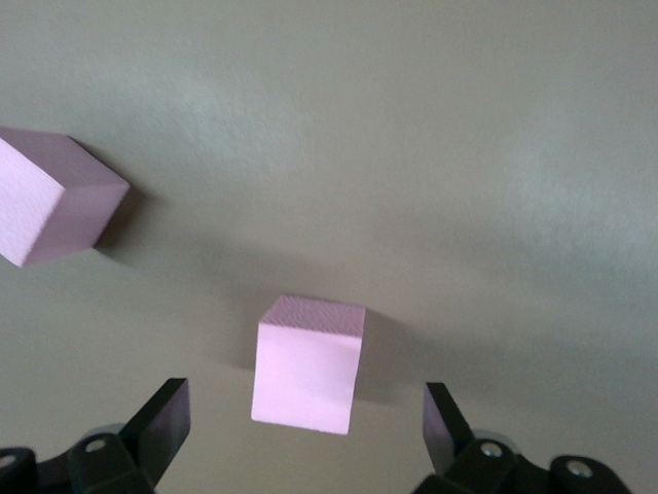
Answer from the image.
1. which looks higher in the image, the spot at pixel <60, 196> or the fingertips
the spot at pixel <60, 196>
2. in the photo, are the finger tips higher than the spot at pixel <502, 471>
yes
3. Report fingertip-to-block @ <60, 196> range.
18.4 centimeters
